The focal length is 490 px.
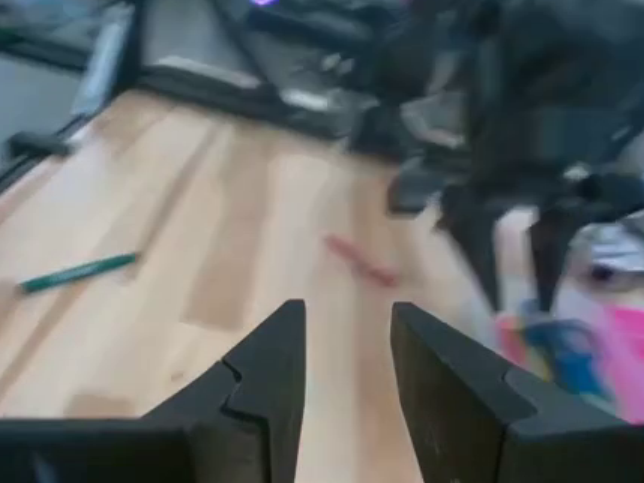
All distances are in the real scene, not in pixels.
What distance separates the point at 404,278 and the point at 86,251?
0.288 meters

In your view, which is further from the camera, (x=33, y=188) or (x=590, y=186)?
(x=33, y=188)

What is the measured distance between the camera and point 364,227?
540 millimetres

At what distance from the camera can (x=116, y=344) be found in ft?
1.060

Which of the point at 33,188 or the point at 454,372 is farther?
the point at 33,188

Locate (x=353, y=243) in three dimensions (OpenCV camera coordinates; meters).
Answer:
(0.032, 0.002, 0.505)

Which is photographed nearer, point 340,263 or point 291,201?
point 340,263

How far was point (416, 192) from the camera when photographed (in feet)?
1.118

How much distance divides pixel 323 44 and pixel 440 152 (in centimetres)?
51.2

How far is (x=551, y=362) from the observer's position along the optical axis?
398mm

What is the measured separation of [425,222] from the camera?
58.6 centimetres

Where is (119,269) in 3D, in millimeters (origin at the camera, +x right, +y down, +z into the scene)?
(-161, 22, 380)

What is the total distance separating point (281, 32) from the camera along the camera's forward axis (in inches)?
43.46

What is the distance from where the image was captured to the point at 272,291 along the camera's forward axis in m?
0.411

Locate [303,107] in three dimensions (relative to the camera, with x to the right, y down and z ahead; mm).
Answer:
(-28, -208, 753)

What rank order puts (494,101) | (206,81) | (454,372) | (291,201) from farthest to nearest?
(206,81) → (291,201) → (494,101) → (454,372)

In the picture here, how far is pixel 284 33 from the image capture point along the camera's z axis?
1.104 metres

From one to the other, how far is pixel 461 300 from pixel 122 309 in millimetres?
307

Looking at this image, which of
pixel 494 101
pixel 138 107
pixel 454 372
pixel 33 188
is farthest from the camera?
pixel 138 107

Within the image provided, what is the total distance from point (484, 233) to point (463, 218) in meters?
0.018

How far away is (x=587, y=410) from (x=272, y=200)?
1.580 feet

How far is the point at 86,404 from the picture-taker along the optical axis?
28.3cm

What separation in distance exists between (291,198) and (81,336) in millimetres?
283
